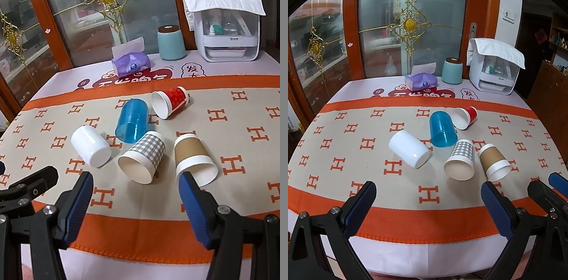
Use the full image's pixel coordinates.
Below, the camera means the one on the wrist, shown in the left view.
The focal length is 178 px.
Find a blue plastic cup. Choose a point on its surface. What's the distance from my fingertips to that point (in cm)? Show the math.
Where the fingertips would meet: pixel (137, 177), depth ≈ 12.9 cm
Blue plastic cup: pixel (132, 121), depth ≈ 38.3 cm
Forward = object depth - fingertip depth = 38.3 - 12.9 = 25.4 cm
Right of the fingertips ≈ -0.8 cm
Down from the fingertips ≈ -5.2 cm
Straight-line distance = √(forward² + right² + down²) = √(25.4² + (-0.8)² + (-5.2)²) = 25.9 cm
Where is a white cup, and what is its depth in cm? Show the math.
Position in the image: (90, 145)
Edges: (79, 156), (102, 136)
Size in pixels = √((102 - 79)² + (156 - 136)²) = 30 px
Physical size ≈ 6.6 cm
Distance = focal length × physical size / size in pixels = 178 × 6.6 / 30 = 39.2 cm
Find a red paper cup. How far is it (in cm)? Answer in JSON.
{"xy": [168, 102], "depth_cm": 40.6}
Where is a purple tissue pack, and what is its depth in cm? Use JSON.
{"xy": [131, 65], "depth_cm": 64.3}
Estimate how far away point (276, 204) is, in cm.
22.1
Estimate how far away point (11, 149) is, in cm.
51.0
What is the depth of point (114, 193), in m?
0.329
